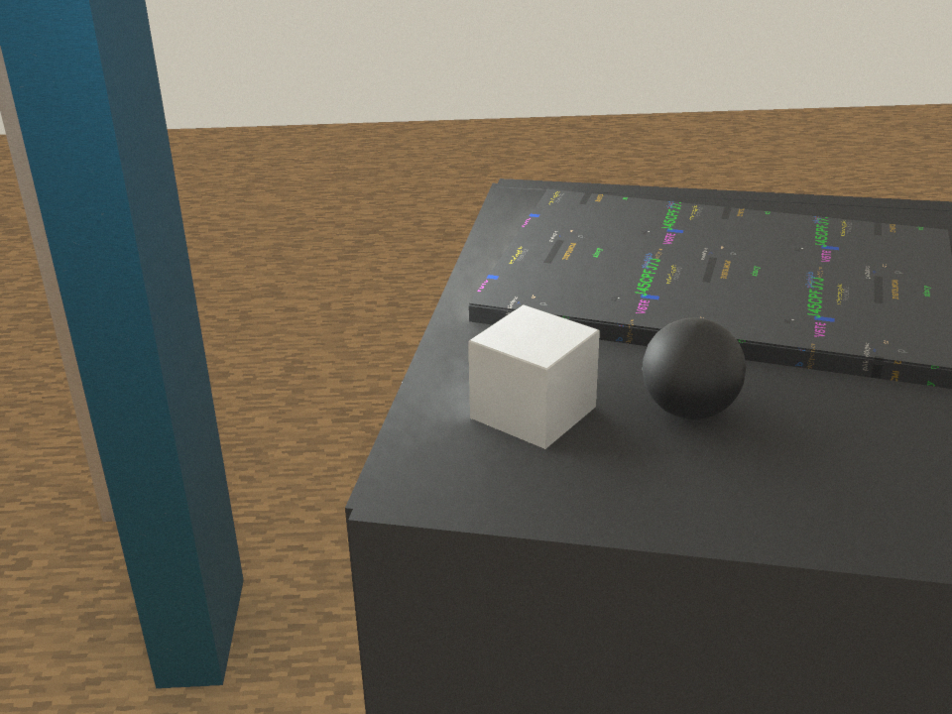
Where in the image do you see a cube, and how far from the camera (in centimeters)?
(534, 375), 42.4 centimeters

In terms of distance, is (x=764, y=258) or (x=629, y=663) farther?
(x=764, y=258)

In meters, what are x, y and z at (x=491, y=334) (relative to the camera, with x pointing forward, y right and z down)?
(0.443, 0.006, -0.009)

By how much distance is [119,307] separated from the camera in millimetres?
1629

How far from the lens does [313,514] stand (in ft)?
8.198

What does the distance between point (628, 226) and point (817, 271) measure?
0.358 ft

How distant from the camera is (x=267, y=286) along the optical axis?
3524 mm

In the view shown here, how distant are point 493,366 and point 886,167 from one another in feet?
14.224

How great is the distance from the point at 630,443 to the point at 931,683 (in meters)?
0.142

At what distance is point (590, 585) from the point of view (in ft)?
1.299

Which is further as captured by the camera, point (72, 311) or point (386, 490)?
point (72, 311)

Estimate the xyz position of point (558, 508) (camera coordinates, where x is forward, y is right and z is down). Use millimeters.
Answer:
(406, 32, 58)

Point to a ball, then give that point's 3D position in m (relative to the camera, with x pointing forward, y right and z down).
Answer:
[693,368], at (0.430, 0.088, 0.005)

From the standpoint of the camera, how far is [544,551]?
392 millimetres

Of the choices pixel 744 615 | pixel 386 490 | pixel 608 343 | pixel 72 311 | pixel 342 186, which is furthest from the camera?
pixel 342 186

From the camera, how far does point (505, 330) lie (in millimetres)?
445

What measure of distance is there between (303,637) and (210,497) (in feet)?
1.219

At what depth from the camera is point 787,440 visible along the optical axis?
44.1 centimetres

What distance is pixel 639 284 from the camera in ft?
1.786
